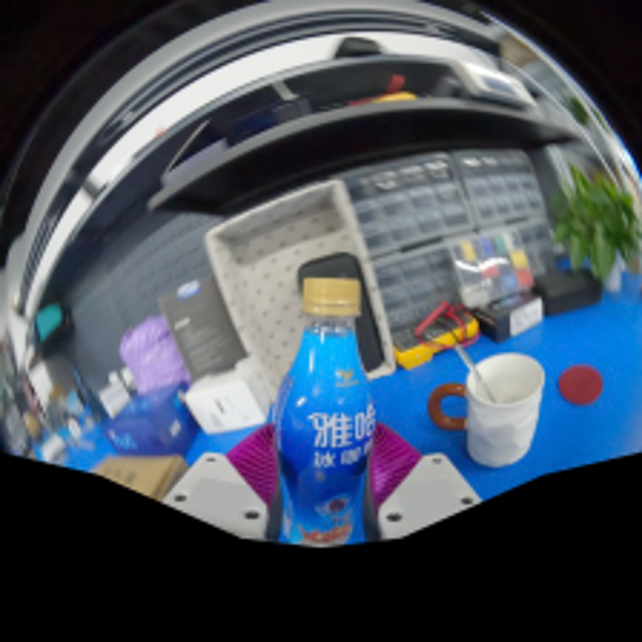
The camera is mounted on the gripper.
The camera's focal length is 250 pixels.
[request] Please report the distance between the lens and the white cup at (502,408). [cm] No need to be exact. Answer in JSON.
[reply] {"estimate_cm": 15}
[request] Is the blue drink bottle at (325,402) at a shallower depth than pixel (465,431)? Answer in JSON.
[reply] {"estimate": true}
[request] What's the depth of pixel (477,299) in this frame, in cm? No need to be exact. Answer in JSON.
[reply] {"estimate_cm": 43}
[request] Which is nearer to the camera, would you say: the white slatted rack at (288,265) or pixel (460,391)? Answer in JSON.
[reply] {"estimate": "pixel (460,391)"}
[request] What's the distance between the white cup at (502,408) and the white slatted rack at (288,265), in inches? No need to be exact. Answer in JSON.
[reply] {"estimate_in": 17}
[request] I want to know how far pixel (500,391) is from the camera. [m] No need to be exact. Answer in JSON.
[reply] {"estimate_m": 0.21}
